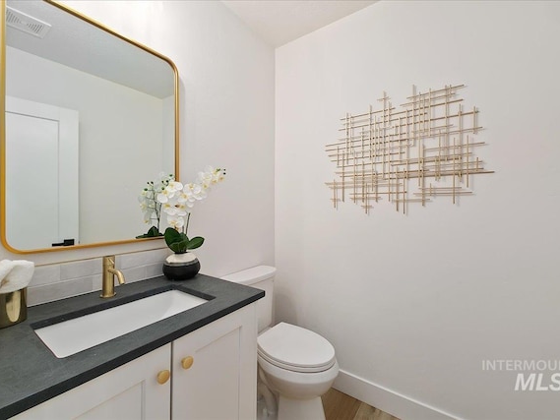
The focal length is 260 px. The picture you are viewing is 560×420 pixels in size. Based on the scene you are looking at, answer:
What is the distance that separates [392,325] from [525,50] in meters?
1.55

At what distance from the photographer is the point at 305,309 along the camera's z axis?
6.33 feet

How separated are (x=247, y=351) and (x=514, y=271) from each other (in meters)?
1.28

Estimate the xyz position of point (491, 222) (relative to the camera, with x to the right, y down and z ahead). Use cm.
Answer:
(105, 6, 126)

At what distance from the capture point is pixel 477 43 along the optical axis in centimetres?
128

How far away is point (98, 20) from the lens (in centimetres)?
113

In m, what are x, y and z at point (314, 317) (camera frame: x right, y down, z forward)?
(0.25, 0.78, 1.88)

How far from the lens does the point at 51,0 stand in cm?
100

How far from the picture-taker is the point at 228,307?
0.95 metres

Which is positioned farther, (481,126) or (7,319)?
(481,126)

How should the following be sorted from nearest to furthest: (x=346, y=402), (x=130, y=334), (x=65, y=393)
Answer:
(x=65, y=393) < (x=130, y=334) < (x=346, y=402)

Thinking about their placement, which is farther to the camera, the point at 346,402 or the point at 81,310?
the point at 346,402

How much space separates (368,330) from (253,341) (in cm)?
89

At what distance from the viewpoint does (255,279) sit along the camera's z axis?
1622 millimetres

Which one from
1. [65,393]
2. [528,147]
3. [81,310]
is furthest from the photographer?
[528,147]

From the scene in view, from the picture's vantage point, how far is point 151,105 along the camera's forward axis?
4.34 ft

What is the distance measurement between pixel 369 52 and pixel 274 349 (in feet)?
6.07

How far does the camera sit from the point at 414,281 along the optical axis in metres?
1.47

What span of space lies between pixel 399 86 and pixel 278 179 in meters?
1.03

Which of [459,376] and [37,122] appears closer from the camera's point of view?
[37,122]

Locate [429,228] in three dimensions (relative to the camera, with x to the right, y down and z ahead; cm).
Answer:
(84, 10, 143)

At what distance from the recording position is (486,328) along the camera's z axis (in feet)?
4.17

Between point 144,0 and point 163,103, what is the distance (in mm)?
468
